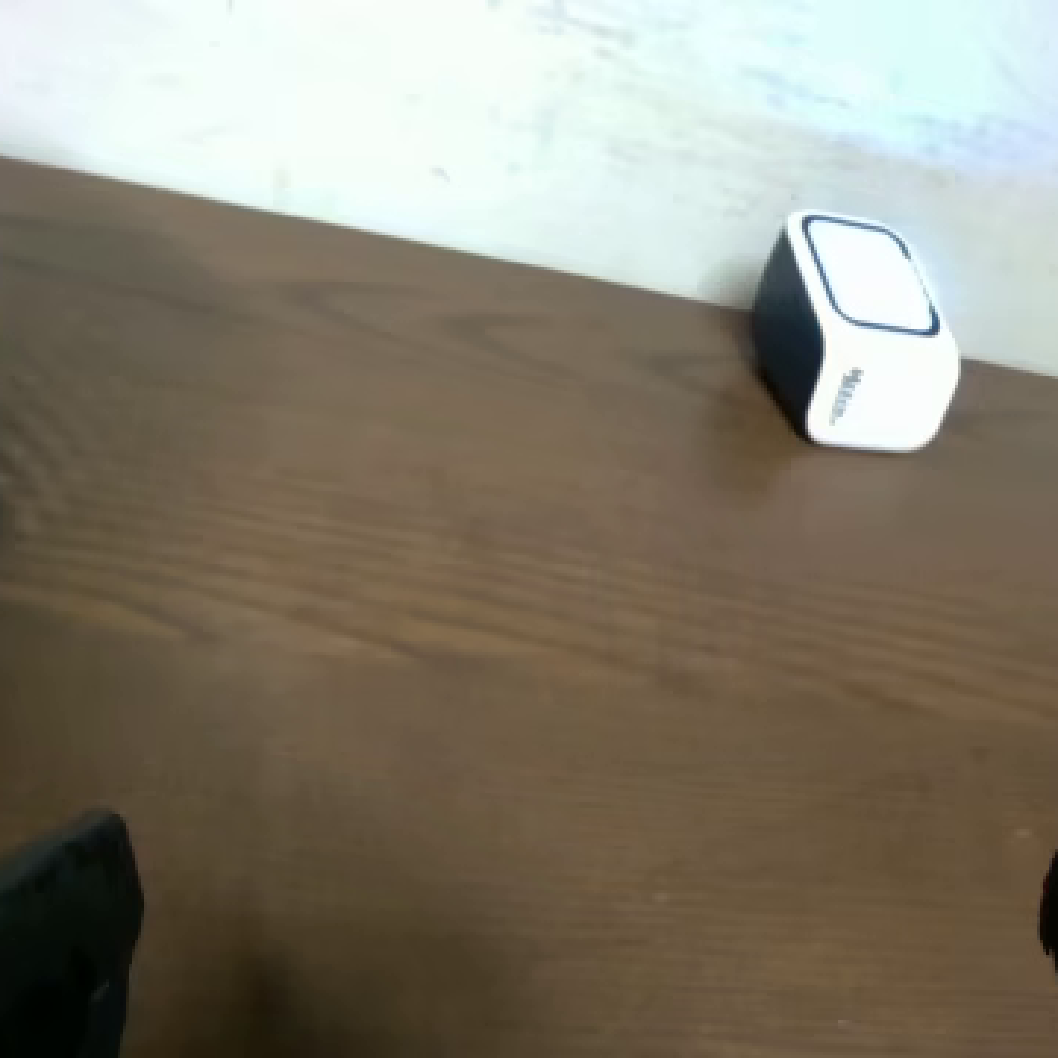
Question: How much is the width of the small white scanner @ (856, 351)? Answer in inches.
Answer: 4.6 in.

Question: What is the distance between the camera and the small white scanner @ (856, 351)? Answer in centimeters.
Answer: 48.2 cm.

